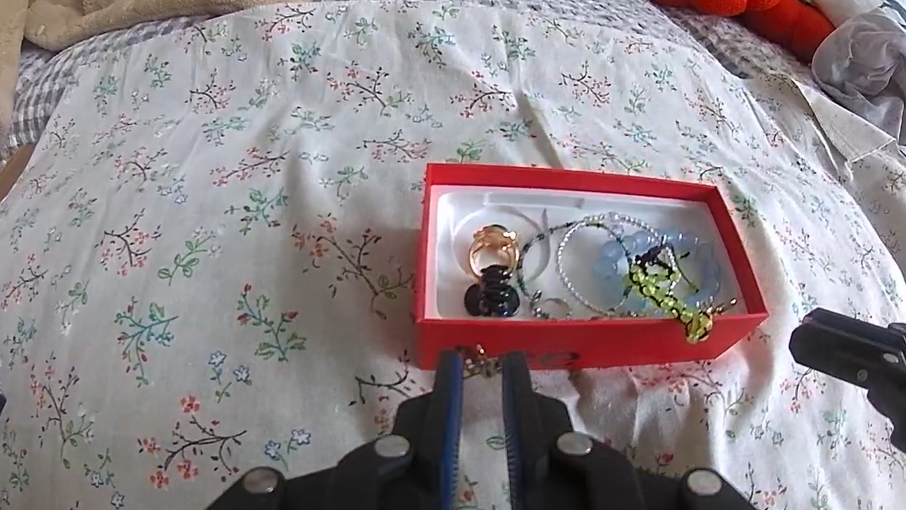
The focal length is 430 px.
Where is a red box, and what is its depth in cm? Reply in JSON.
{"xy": [550, 341], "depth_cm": 18.6}
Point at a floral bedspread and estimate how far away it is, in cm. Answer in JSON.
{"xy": [184, 301], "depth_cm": 20.2}
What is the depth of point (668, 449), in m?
0.189
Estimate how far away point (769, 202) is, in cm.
32.3
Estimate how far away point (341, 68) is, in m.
0.359
